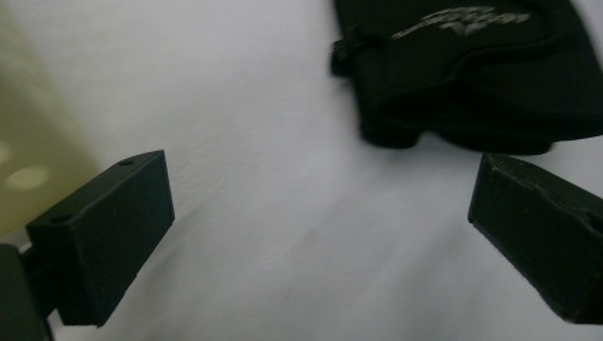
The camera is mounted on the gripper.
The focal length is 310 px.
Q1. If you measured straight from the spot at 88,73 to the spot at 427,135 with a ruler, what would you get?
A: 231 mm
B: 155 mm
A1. B

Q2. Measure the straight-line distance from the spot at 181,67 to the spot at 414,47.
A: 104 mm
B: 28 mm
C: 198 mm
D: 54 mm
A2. A

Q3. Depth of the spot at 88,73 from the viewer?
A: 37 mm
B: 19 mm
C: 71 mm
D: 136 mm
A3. D

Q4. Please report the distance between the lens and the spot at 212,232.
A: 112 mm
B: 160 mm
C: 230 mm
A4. A

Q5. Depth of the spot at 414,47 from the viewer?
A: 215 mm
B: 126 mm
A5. B

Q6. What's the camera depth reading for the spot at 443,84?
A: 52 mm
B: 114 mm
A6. B

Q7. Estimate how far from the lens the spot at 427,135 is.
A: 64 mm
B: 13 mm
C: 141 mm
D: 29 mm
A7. C

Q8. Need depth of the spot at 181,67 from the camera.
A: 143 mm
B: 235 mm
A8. A

